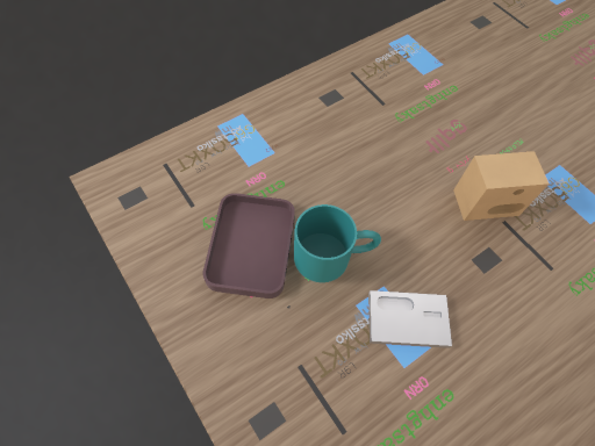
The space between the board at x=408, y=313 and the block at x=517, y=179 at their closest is 124mm.
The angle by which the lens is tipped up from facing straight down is 29°.
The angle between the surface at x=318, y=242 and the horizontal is 0°.
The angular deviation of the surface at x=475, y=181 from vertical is 0°.
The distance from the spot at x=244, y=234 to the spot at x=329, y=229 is 116mm.
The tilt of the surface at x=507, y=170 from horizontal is 0°.
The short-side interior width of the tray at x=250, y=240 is 97mm.
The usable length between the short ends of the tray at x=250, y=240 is 132mm.
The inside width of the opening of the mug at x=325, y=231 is 70mm.
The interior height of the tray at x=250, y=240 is 16mm.
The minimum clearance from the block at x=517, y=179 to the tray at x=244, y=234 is 239mm.
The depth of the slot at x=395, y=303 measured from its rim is 7mm.
